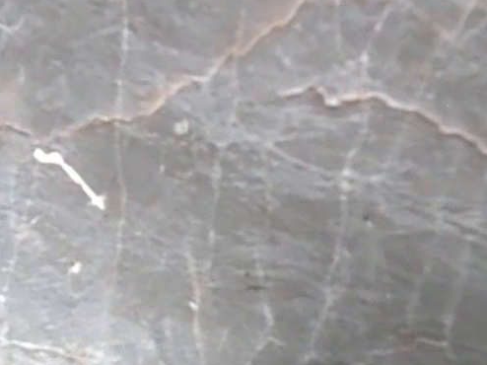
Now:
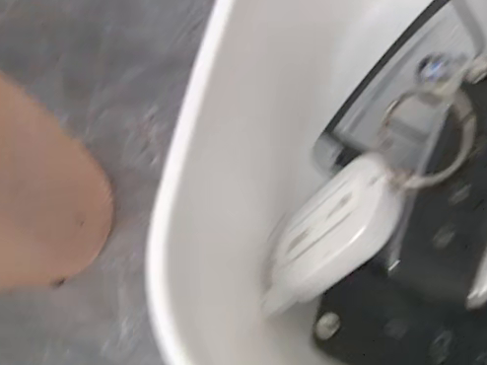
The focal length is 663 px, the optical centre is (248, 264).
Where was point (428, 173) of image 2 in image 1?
out of view
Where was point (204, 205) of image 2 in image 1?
out of view
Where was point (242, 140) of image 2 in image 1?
out of view
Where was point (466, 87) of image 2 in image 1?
out of view
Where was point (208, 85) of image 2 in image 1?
out of view
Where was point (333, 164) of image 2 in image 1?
out of view
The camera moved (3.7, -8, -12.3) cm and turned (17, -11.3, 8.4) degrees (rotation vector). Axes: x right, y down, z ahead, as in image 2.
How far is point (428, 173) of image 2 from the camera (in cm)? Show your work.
Match in image 1: out of view, so can't triangulate
Estimated depth ≈ 18.7 cm
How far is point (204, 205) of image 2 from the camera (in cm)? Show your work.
Match in image 1: out of view, so can't triangulate
Estimated depth ≈ 18.6 cm
